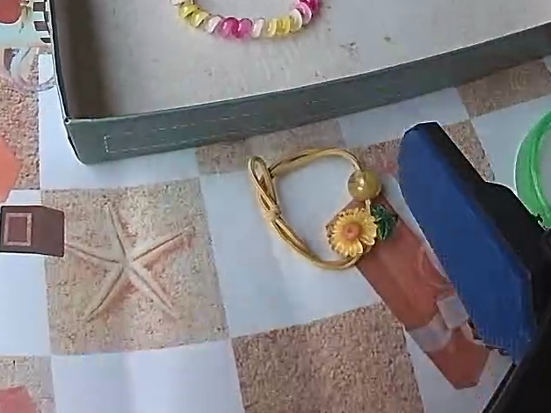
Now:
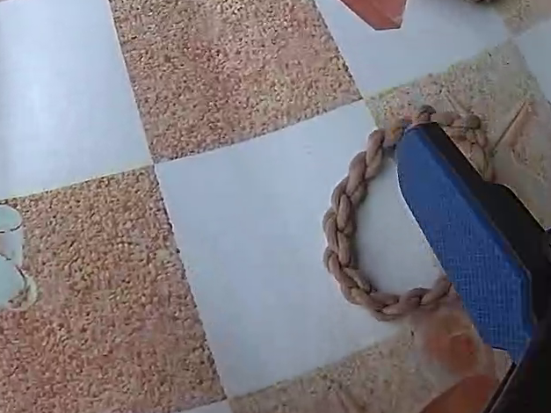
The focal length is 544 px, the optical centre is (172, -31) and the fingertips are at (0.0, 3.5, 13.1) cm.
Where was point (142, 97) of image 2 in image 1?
out of view
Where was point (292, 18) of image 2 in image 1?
[391, 383]
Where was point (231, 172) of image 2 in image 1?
out of view
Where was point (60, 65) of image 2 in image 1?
out of view
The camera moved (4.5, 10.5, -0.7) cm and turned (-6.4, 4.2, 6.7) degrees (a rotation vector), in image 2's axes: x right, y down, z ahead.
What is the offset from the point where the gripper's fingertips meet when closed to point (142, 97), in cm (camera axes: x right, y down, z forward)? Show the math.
Same point in image 1: out of view, so can't triangulate
Depth ≈ 15.0 cm
Right of the camera = (x - centre x) × depth / focal length = (142 - 172) × 15.0 / 544 = -0.8 cm
Down from the camera = (y - centre y) × depth / focal length = (97 - (-31)) × 15.0 / 544 = 3.5 cm
Offset = (right, down, depth) - fingertips = (-0.8, 3.5, 15.0) - (0.0, 3.5, 13.1) = (-0.8, 0.0, 1.9) cm
Between the fingers? no
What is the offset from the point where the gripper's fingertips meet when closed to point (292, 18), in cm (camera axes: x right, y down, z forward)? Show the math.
Same point in image 1: (391, 383)
Lens distortion: too large to triangulate
Depth ≈ 16.6 cm
Right of the camera = (x - centre x) × depth / focal length = (292 - 172) × 16.6 / 544 = 3.7 cm
Down from the camera = (y - centre y) × depth / focal length = (18 - (-31)) × 16.6 / 544 = 1.5 cm
Offset = (right, down, depth) - fingertips = (3.7, 1.5, 16.6) - (0.0, 3.5, 13.1) = (3.7, -2.0, 3.5) cm
Between the fingers? no
